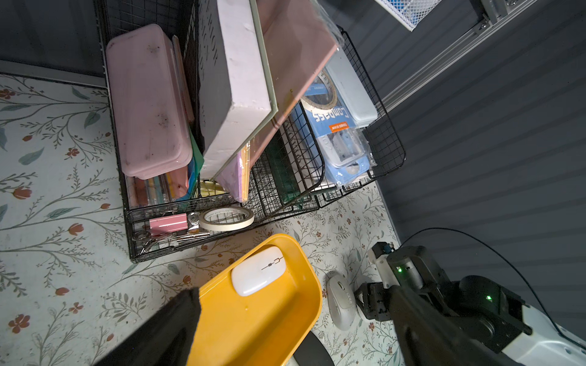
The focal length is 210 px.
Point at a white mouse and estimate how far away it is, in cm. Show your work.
Location: (263, 267)
Endpoints: (232, 285), (283, 257)
Apparent span = √((283 - 232)² + (285 - 257)²) = 58 px
Real span ≈ 10.2 cm
Distance = focal length · real span / apparent span = 210 · 10.2 / 58 = 36.9 cm
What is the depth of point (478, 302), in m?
0.28
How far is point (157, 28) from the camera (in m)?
0.29
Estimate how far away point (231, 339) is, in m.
0.33
